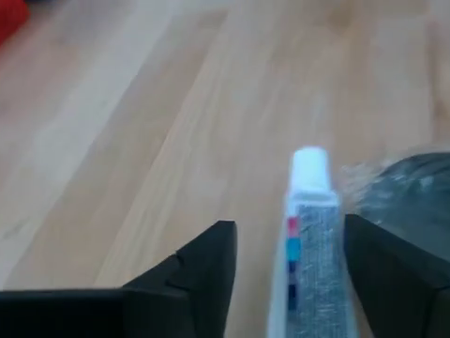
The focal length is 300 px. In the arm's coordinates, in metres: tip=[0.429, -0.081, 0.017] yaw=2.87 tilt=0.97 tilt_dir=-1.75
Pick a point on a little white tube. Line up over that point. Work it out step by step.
Little white tube: at (312, 234)
Spot straight below the gripper: (288, 225)
Offset right in the image ≈ 0.009 m
Offset up in the image ≈ -0.005 m
Image right, in the arm's axes = (cos(yaw), sin(yaw)) = (cos(2.87), sin(2.87)) = (-0.963, 0.268)
Image up, in the arm's axes = (-sin(yaw), cos(yaw)) = (-0.268, -0.963)
Move = offset right × image right + offset up × image up = 0.009 × (-0.963, 0.268) + (-0.005) × (-0.268, -0.963) = (-0.007, 0.007) m
Goal = tip + move = (0.429, -0.081) + (-0.007, 0.007) = (0.422, -0.074) m
Distance to move = √((-0.007)² + 0.007²) = 0.010 m
Lined up already (within 0.02 m)? 0.010 < 0.02, so yes
